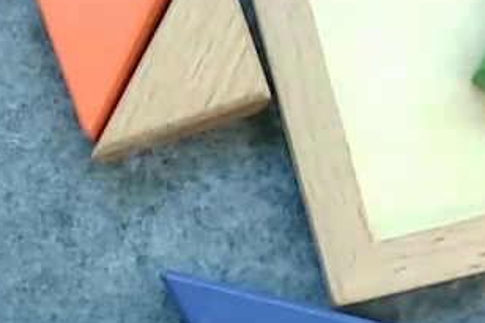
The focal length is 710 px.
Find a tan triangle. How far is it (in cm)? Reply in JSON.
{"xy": [196, 81], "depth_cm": 12.7}
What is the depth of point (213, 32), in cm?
12.8
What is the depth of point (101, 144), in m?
0.127
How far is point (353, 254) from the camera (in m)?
0.123
